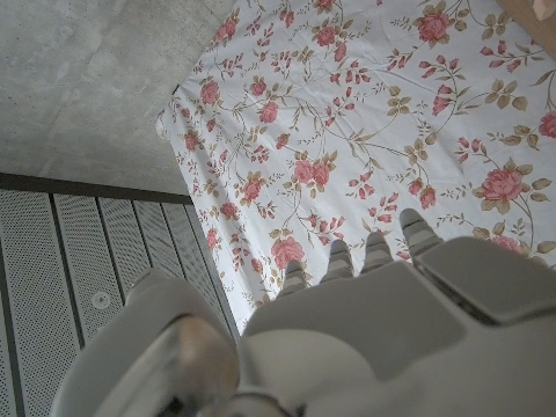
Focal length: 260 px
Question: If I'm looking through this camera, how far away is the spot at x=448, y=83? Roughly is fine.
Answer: 0.53 m

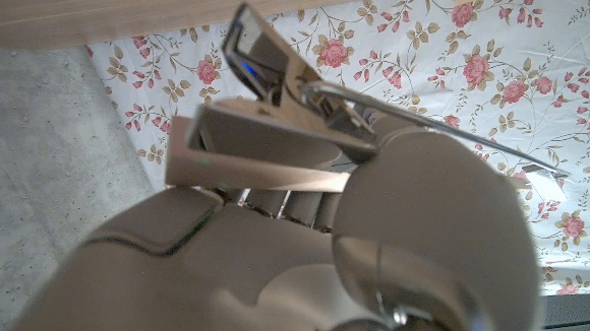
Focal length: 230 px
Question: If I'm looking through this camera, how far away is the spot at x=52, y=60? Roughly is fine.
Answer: 0.54 m

